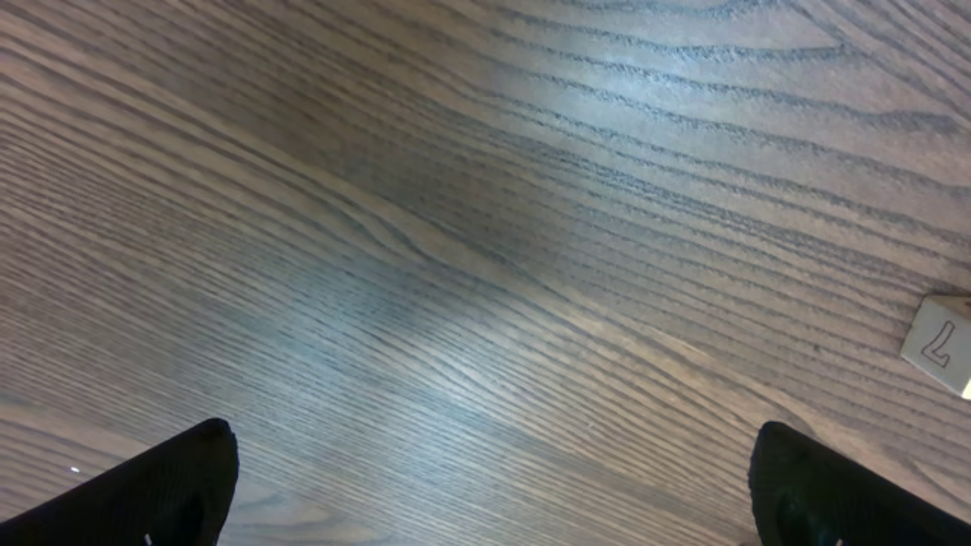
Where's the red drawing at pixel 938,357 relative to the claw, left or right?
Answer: That's right.
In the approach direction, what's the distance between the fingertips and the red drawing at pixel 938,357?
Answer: About 8.7 cm.
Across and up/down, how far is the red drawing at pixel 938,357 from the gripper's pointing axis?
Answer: Move the gripper 17.7 cm right and 4.1 cm down.
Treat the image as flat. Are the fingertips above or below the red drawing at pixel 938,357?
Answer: In the image, the fingertips are below the red drawing at pixel 938,357.
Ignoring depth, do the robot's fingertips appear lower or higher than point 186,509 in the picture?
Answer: The robot's fingertips are higher in the picture.
